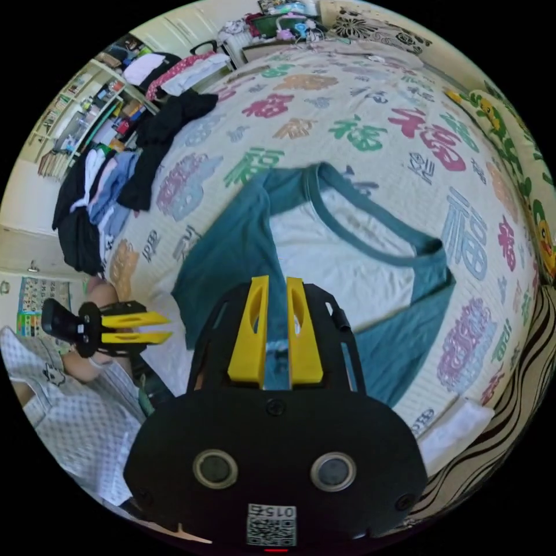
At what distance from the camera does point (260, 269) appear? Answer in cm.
roughly 23.0 centimeters
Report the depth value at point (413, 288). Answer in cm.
roughly 18.5 centimeters
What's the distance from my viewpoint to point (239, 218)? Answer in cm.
roughly 24.5 centimeters
